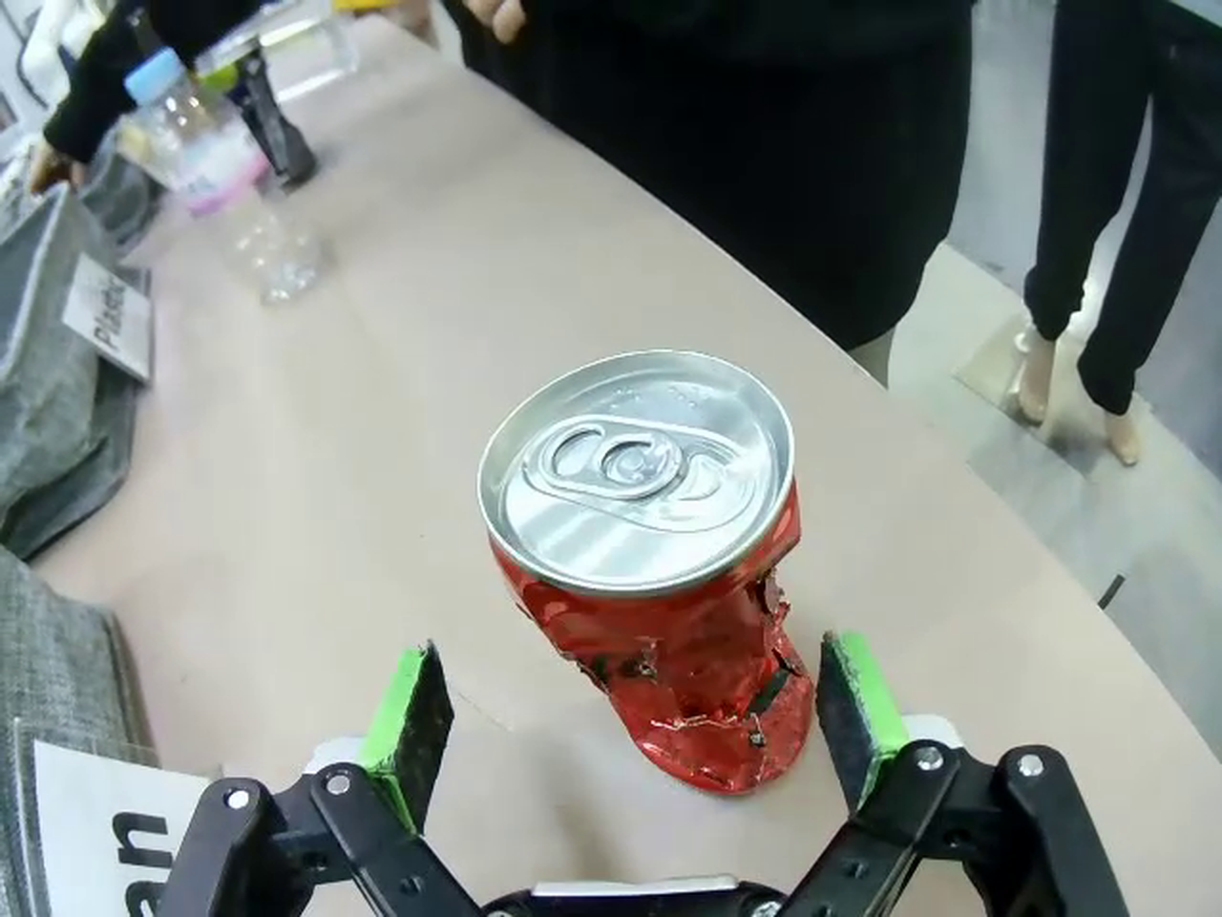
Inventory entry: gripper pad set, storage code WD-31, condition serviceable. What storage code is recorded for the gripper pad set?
The recorded storage code is WD-31.
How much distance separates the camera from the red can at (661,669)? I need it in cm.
13.0 cm
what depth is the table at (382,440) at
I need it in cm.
30.4 cm
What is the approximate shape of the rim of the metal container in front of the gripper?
Round
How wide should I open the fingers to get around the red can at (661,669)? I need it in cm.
4.3 cm
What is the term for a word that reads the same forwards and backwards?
A palindrome
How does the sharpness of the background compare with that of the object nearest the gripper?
The background is blurrier.
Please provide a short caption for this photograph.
A robotic gripper approaches a crushed beverage can on a table beside fabric bins.
